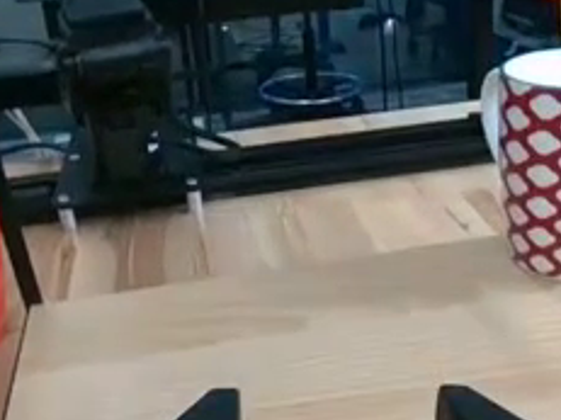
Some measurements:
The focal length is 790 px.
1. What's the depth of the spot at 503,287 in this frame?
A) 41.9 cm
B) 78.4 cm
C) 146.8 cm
A
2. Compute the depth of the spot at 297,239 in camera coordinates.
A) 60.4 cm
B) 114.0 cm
A
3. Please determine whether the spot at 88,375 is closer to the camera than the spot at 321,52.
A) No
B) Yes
B
